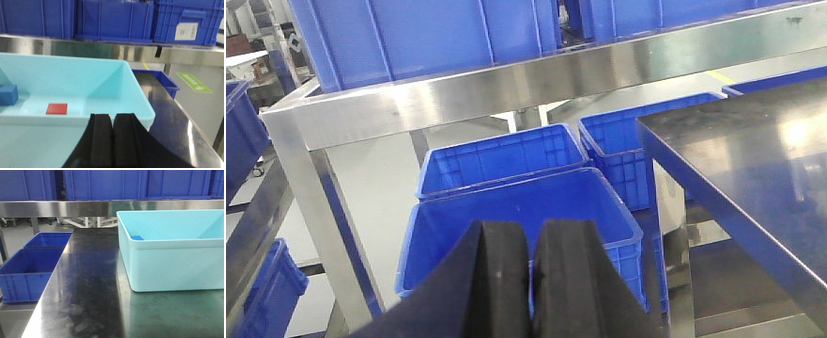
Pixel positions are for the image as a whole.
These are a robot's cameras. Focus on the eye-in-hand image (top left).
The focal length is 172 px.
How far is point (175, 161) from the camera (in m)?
0.071
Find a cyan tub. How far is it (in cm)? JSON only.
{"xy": [70, 75], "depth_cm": 42.6}
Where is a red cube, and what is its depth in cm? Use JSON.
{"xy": [56, 108], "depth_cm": 32.8}
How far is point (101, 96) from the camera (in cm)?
45.5
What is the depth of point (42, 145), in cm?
22.2
